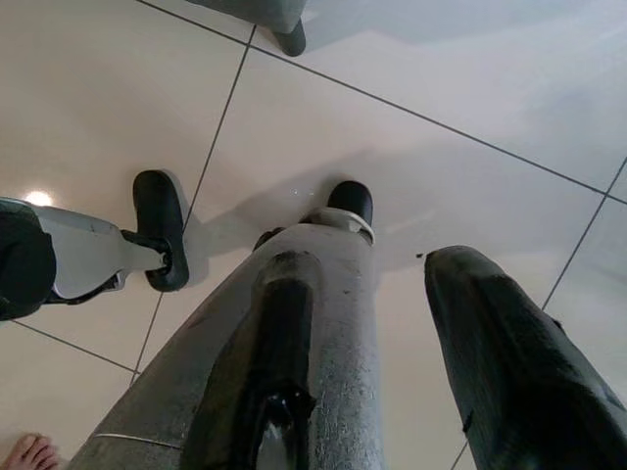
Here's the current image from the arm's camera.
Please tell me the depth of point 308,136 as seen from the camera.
about 56.9 centimeters
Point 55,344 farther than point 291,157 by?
about 11.1 centimeters
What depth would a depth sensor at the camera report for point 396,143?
about 56.2 centimeters
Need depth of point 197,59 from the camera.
about 55.4 centimeters
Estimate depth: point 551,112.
about 53.7 centimeters
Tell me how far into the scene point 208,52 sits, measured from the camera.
about 55.0 centimeters
